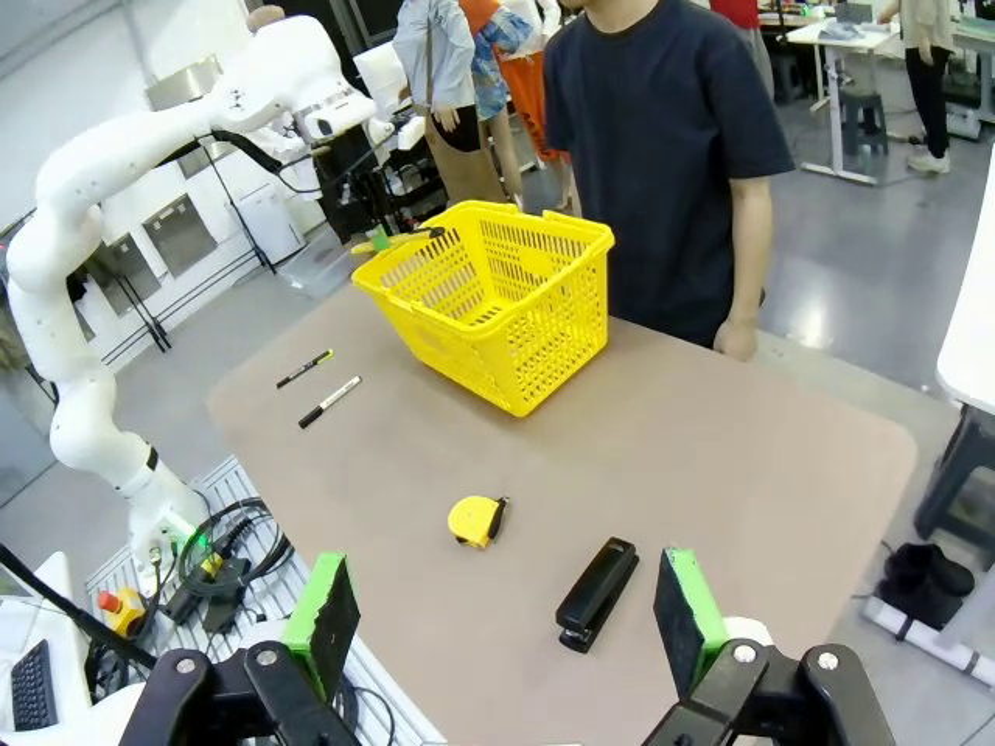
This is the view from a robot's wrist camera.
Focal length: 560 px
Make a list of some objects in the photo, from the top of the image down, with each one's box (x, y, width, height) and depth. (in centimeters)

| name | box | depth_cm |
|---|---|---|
| white table | [787, 19, 110, 166] | 212.5 |
| black stool | [770, 53, 35, 50] | 378.8 |
| black stool | [840, 89, 49, 66] | 273.7 |
| white table | [937, 159, 58, 489] | 59.8 |
| yellow plastic basket | [353, 202, 261, 215] | 99.3 |
| black stool | [914, 406, 81, 146] | 100.9 |
| yellow tape measure | [448, 496, 62, 53] | 64.5 |
| black stapler | [557, 538, 82, 115] | 49.6 |
| black shoe | [885, 544, 90, 54] | 112.6 |
| white table | [0, 552, 92, 194] | 79.8 |
| black shoe | [875, 575, 87, 56] | 105.5 |
| red emergency stop button | [98, 591, 25, 23] | 80.6 |

